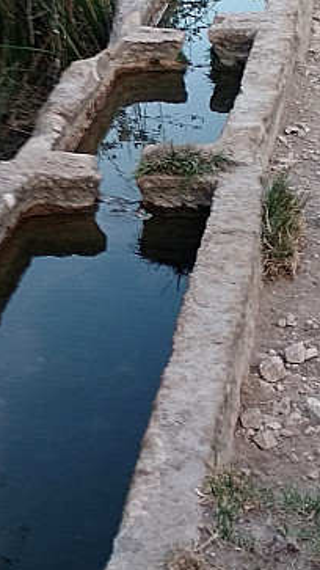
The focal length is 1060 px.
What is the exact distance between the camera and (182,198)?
3081 mm

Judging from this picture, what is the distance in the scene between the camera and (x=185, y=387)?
6.90 ft

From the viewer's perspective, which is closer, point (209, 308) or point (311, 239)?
point (209, 308)

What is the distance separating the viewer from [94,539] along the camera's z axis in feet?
6.68

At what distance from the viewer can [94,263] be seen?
2.95 metres

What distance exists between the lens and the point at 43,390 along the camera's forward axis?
7.99ft

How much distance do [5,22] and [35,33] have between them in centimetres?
14

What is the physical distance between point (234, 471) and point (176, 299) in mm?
856

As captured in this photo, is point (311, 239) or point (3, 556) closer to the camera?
point (3, 556)

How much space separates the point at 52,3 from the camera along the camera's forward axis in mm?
3951

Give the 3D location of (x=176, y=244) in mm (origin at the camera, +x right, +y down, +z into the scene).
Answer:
(47, -118, 3041)

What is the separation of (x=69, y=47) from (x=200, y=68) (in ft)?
1.82

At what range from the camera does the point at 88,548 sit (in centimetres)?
201

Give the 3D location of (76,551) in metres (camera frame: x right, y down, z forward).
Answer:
(-0.16, 0.49, 2.01)

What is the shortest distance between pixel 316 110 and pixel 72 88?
891mm

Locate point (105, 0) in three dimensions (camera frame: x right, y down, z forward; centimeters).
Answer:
(-22, -118, 431)

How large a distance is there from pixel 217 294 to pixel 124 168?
1211 mm

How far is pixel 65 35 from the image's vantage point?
3.99 m

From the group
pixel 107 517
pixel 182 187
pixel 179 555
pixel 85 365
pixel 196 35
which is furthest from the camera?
pixel 196 35

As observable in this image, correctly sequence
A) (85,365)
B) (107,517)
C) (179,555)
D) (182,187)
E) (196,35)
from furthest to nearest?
1. (196,35)
2. (182,187)
3. (85,365)
4. (107,517)
5. (179,555)

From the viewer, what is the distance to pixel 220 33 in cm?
417

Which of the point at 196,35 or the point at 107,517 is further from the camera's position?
the point at 196,35

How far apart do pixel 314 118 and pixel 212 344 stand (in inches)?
68.2
